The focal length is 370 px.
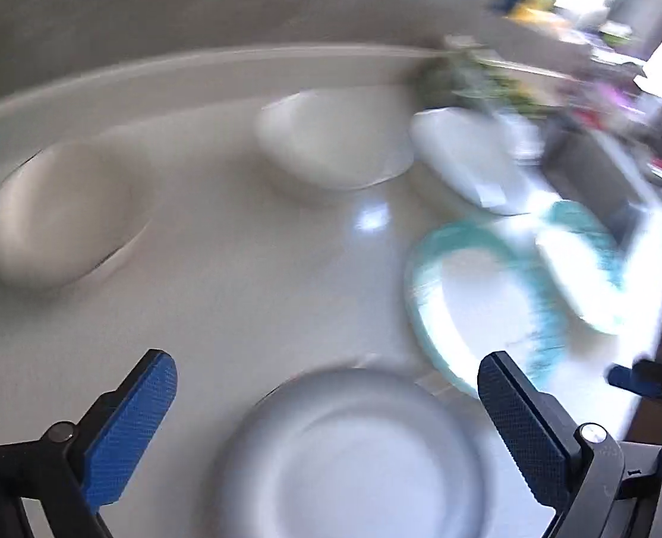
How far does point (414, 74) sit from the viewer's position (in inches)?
17.05

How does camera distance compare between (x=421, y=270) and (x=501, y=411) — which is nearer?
(x=501, y=411)

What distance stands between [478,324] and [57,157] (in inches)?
14.68

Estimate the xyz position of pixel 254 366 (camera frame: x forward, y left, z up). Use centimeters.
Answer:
(22.3, 4.8, -6.2)

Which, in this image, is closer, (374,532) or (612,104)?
(374,532)

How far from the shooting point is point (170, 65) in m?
0.249

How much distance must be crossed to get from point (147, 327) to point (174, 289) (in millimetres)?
32

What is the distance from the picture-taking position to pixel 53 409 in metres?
0.163

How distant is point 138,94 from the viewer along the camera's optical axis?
250mm

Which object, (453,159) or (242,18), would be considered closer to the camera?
(242,18)

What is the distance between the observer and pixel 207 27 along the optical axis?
24.1 centimetres

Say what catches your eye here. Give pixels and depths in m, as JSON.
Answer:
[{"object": "flower-patterned bowl", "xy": [65, 214], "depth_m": 0.222}, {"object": "grey plate", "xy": [350, 511], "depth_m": 0.188}]

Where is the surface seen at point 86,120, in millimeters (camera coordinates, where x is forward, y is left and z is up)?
(235, 201, 120)

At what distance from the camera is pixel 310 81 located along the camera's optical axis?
35.2 cm

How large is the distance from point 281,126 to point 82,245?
0.192 m

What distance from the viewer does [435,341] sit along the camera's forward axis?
0.267m

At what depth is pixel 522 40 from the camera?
0.512 meters

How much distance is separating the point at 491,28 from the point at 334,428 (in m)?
0.568
